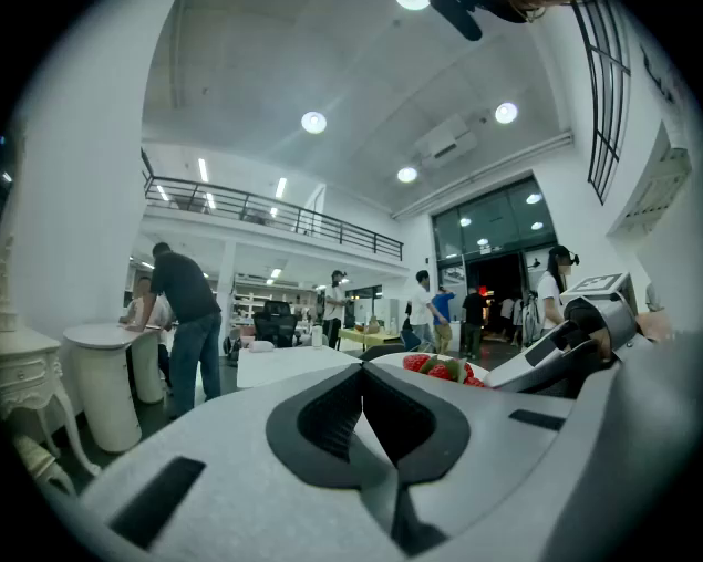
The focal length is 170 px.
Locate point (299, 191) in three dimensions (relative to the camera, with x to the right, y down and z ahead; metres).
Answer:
(-2.043, -3.477, 5.969)

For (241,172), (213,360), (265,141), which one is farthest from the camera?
(241,172)

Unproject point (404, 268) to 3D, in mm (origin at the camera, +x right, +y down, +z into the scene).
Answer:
(1937, -468, 5932)

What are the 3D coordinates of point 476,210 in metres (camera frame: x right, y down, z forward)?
(3.956, -2.255, 4.340)

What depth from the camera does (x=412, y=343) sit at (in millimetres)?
2084

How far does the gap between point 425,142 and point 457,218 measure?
2.684 metres

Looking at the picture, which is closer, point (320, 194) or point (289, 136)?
point (289, 136)

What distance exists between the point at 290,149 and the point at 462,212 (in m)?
5.618

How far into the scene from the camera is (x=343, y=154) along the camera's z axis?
413.5 cm

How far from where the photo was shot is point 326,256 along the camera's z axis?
4357mm

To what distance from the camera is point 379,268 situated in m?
5.346

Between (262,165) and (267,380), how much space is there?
6.297m

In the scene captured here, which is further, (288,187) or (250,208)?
(288,187)

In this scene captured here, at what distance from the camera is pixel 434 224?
5650mm

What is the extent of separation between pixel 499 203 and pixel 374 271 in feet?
14.846

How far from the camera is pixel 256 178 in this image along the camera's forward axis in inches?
199.96

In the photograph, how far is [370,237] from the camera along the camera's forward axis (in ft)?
17.757

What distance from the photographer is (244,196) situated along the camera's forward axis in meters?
3.627

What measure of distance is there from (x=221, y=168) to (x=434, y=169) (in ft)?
23.176

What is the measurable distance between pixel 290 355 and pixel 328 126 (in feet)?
15.867

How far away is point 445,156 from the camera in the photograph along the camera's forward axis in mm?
3799

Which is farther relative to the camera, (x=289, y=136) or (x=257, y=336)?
(x=289, y=136)

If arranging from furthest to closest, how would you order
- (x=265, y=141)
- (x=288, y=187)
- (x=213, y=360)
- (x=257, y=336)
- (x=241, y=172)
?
1. (x=288, y=187)
2. (x=241, y=172)
3. (x=265, y=141)
4. (x=257, y=336)
5. (x=213, y=360)
